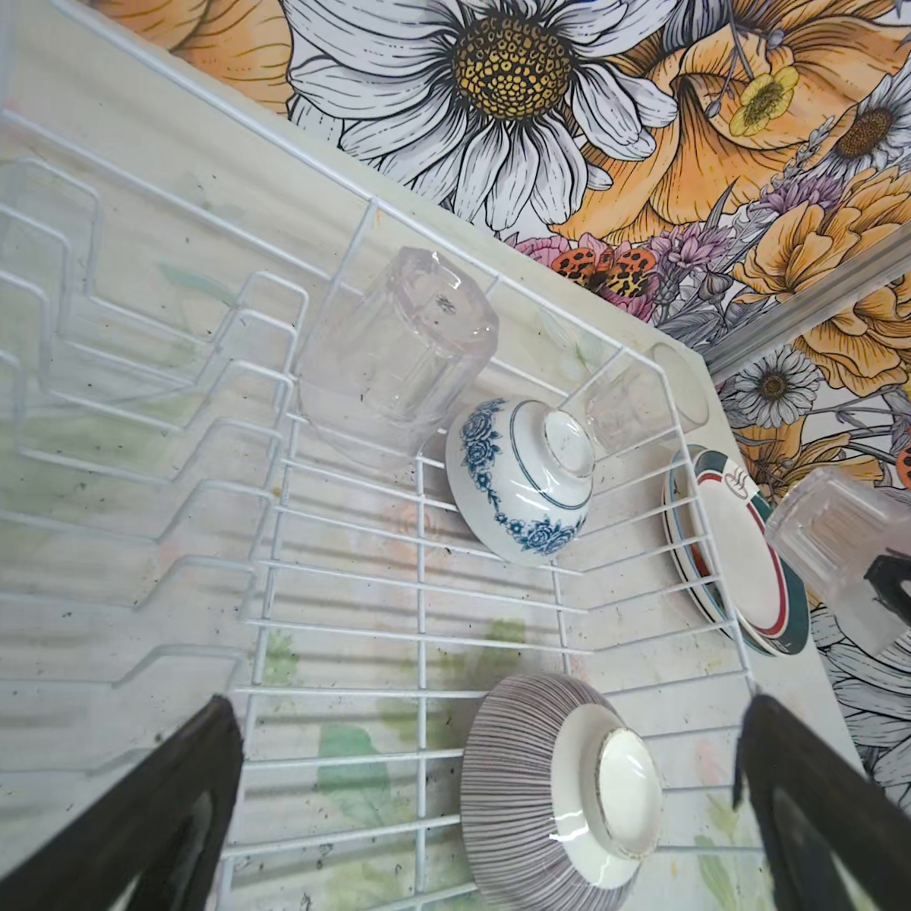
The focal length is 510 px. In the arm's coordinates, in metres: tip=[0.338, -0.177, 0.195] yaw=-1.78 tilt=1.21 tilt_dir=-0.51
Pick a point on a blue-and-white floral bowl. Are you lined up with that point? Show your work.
Blue-and-white floral bowl: at (520, 450)
Where the gripper would land if lowered vertically: (214, 799)
Gap right in the picture ≈ 0.106 m
Gap up in the picture ≈ 0.165 m
Picture right, in the arm's axes = (cos(yaw), sin(yaw)) = (cos(-1.78), sin(-1.78)) = (-0.208, -0.978)
Picture up, in the arm's axes = (-sin(yaw), cos(yaw)) = (0.978, -0.208)
Move = gap right · picture right + gap up · picture up = 0.106 · (-0.208, -0.978) + 0.165 · (0.978, -0.208) = (0.139, -0.138) m
New position = tip + move = (0.338, -0.177) + (0.139, -0.138) = (0.477, -0.315) m
Distance to move = √(0.139² + (-0.138)²) = 0.196 m
Lined up (within 0.02 m)? 0.196 ≥ 0.02, so no
